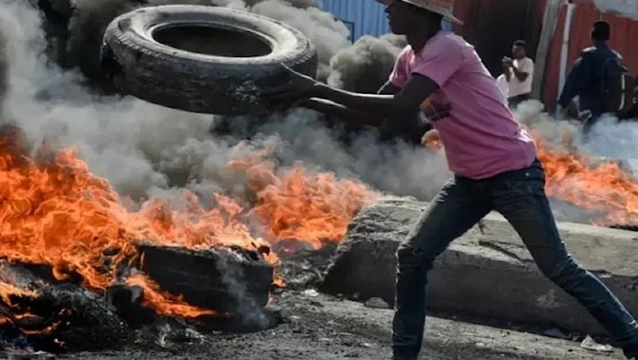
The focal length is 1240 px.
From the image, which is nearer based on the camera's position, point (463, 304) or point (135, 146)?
point (463, 304)

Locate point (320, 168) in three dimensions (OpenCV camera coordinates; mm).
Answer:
(12, -103, 11009)

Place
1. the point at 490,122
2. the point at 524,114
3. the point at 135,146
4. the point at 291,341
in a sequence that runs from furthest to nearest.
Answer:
the point at 524,114 → the point at 135,146 → the point at 291,341 → the point at 490,122

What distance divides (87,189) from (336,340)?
2.31 meters

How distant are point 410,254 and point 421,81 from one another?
0.83m

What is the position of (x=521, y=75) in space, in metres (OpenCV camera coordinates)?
(2.45, -1.27, 14.99)

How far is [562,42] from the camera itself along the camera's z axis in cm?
2337

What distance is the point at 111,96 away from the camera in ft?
39.8

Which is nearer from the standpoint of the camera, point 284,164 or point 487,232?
point 487,232

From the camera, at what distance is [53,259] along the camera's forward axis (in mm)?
6778

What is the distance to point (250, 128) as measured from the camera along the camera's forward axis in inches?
455

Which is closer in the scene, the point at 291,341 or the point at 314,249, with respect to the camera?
the point at 291,341

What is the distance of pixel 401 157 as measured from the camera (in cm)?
1191

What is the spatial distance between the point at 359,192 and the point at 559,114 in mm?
4930

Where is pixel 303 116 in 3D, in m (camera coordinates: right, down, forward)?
(-0.15, -0.61, 11.93)

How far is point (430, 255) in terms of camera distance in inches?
212

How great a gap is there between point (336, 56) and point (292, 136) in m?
2.42

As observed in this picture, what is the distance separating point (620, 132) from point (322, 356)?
9929 millimetres

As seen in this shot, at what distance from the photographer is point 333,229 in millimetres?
8938

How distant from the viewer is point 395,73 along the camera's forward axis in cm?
544

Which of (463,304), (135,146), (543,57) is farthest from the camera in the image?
(543,57)

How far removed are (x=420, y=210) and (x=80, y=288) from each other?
2.36m

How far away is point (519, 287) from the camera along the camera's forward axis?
7.19m
